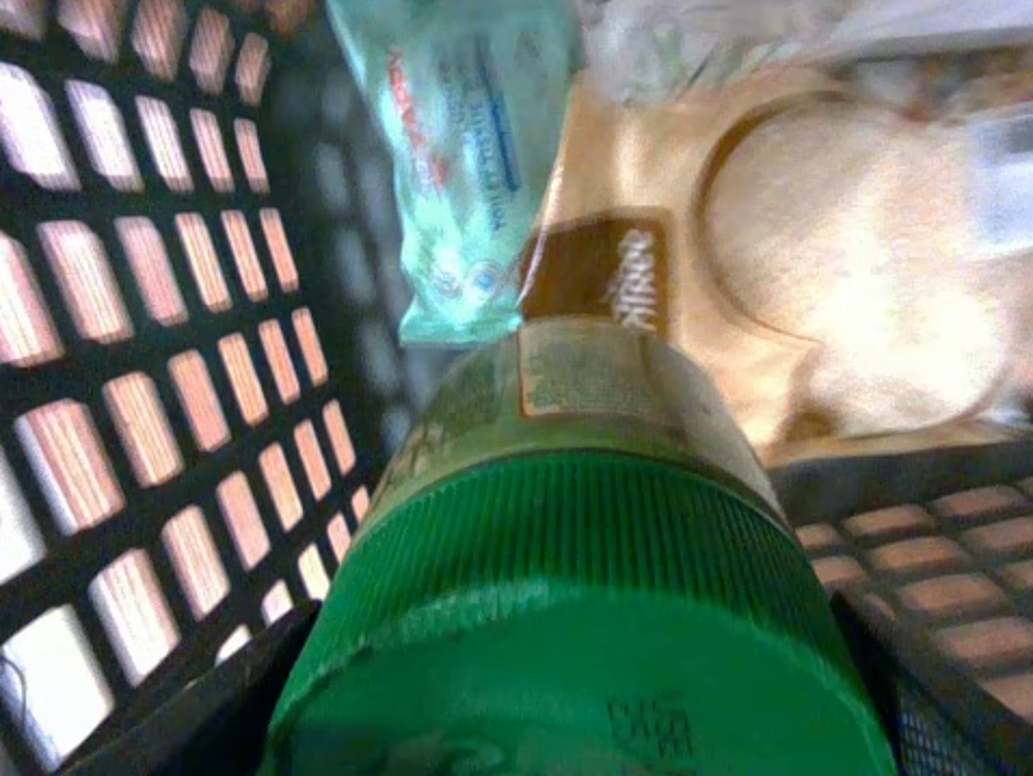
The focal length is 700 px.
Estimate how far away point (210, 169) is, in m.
0.204
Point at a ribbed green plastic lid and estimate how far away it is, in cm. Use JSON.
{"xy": [578, 625], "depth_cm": 6.4}
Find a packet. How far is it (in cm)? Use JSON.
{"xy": [852, 225], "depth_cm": 24.2}
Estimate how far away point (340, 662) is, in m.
0.066
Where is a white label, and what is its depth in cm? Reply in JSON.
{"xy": [1025, 137], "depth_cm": 23.7}
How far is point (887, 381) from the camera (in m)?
0.256
